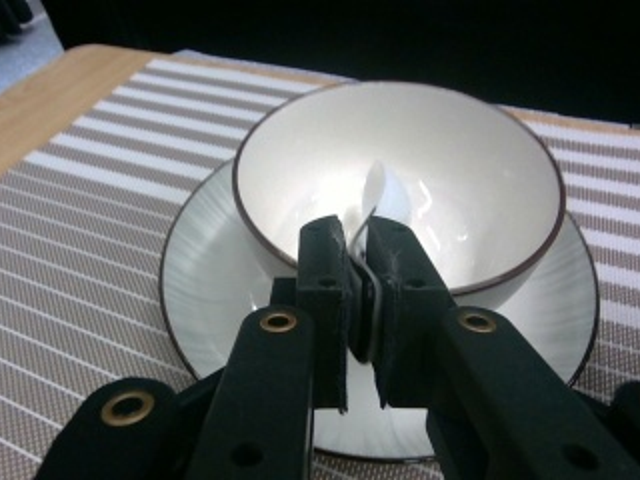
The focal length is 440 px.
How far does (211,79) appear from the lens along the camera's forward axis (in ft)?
1.148

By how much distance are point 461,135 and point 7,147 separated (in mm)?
305

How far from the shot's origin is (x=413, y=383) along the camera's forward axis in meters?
0.082

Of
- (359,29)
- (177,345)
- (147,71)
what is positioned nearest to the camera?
(177,345)

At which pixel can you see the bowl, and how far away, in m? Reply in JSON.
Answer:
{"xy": [491, 169], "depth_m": 0.175}

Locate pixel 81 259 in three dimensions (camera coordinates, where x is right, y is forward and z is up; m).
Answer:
(-0.128, 0.228, -0.010)

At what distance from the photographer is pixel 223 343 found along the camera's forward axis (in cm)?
17.3

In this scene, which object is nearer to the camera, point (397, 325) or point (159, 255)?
point (397, 325)

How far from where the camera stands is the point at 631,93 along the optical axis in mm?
980

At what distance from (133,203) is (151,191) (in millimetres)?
13

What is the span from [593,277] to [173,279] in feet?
0.550

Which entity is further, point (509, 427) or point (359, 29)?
point (359, 29)

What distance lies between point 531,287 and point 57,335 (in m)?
0.215

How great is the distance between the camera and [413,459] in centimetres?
12.9

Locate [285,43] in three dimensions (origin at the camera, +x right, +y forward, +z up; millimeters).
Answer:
(-99, 1213, 551)

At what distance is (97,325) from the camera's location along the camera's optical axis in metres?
0.201

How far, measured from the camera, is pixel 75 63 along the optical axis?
381 millimetres

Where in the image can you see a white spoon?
(373,195)

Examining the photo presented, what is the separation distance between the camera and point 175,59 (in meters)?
0.378
